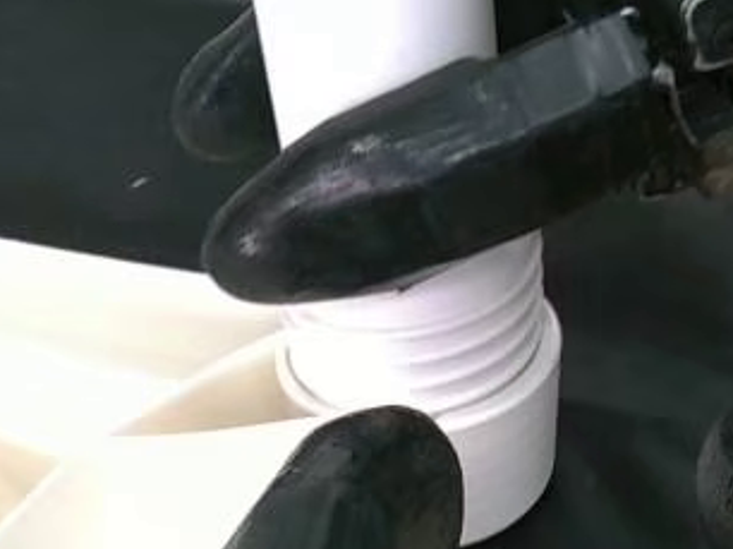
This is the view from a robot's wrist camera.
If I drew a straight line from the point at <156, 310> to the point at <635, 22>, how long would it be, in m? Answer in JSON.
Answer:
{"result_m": 0.11}
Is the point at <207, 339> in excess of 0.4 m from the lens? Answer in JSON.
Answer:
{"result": false}
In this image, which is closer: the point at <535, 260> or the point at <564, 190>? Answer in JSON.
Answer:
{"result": "point at <564, 190>"}
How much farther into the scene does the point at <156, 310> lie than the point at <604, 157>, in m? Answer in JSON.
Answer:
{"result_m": 0.06}
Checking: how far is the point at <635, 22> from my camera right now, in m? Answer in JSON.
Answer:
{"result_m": 0.14}
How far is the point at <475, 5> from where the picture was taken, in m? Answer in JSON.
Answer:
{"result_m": 0.15}
